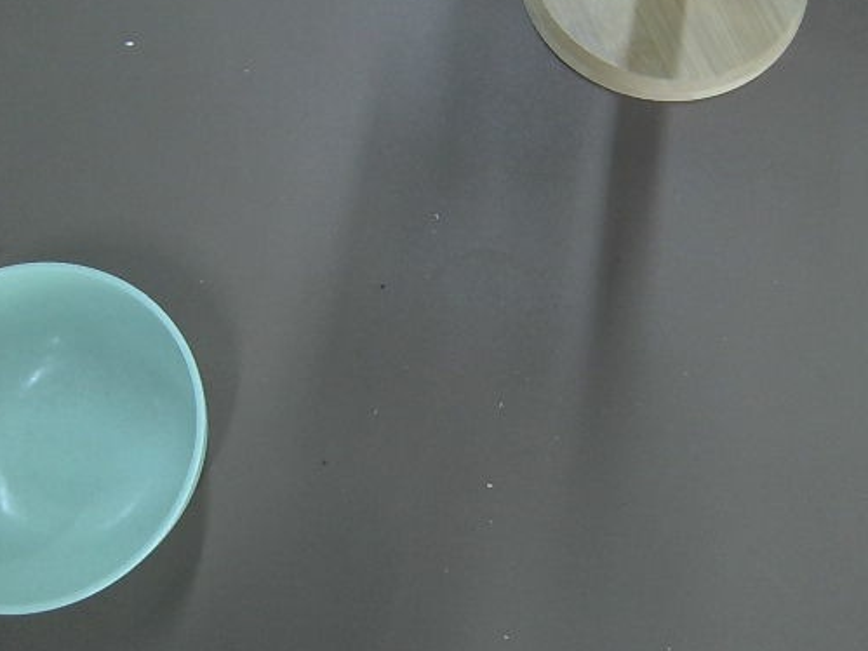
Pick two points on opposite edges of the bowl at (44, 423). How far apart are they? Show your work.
Physical size ≈ 13.5 cm
Edge pixels: (43, 263), (43, 610)
Size in pixels = 610 − 263 = 347 px
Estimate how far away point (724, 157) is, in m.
0.40
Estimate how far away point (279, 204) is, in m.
0.39
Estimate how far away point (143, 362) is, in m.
0.35
